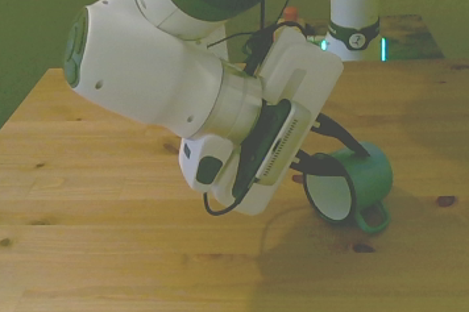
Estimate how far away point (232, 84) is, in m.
0.48
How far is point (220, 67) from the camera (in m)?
0.50
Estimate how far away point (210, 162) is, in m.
0.51
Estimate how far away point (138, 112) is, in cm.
45.6
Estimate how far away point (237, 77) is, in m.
0.49
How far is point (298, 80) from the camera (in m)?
0.53
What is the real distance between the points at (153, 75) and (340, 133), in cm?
23.3
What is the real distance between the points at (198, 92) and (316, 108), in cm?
14.0
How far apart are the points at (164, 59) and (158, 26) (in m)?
0.05
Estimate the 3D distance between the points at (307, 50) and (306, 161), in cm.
13.3
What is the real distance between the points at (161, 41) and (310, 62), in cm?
15.3
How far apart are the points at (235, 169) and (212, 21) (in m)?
0.16
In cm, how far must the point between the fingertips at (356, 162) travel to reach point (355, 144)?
3.6
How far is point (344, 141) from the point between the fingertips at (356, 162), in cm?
4.7
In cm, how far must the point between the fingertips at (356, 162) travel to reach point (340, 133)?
5.9
